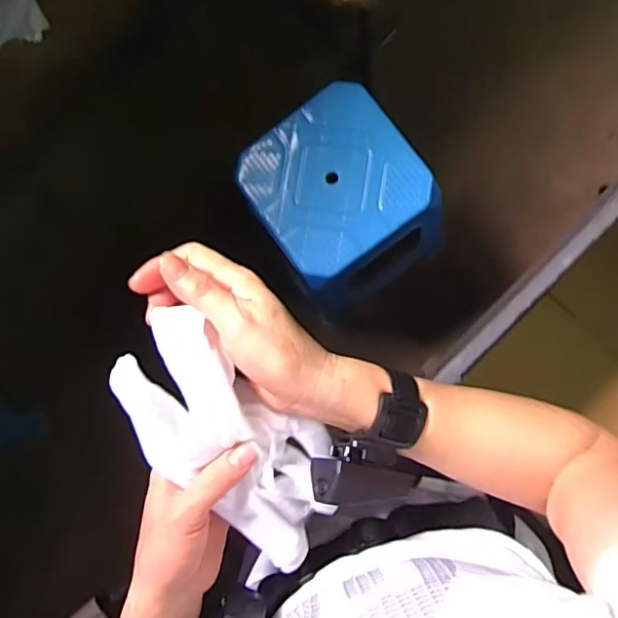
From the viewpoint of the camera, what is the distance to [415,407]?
1.231ft

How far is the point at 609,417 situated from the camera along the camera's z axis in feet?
3.671

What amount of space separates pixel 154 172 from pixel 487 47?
2.975 ft

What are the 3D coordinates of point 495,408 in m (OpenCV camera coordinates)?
(0.128, 0.069, 0.394)

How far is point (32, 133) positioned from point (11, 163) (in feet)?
0.303

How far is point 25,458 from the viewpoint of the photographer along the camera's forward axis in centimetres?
160.0

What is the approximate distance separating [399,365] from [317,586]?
94.1cm

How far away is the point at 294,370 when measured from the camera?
0.348 m

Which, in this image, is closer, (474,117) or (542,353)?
(542,353)

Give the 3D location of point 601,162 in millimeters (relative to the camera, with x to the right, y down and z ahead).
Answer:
(674, -338, 1322)

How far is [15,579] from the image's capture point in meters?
1.623

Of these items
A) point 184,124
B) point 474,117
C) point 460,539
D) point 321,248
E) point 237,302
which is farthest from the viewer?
point 184,124

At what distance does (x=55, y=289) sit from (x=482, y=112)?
1204 mm

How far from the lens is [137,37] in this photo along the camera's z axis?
4.584ft

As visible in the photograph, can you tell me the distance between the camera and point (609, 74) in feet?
4.478

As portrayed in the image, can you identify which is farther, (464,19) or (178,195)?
(178,195)

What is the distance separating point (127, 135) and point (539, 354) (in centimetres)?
117.0

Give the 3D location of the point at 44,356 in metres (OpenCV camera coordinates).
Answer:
(-0.746, 0.133, 1.619)

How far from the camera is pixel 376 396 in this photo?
0.371m

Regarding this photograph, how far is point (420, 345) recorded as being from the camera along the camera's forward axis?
4.384 ft

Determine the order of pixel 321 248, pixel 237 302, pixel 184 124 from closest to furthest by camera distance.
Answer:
pixel 237 302
pixel 321 248
pixel 184 124

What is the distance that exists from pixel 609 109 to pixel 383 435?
131.8 centimetres
